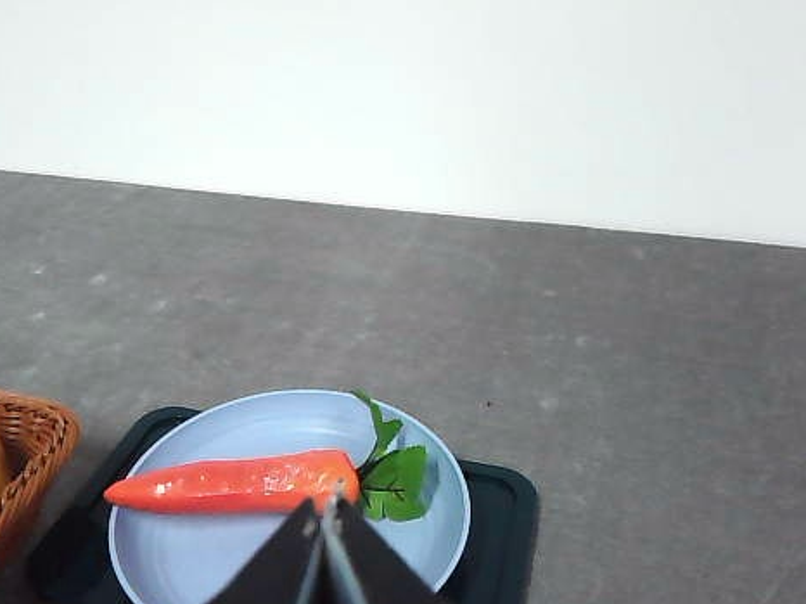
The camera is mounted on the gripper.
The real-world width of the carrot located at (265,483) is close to 0.03m.
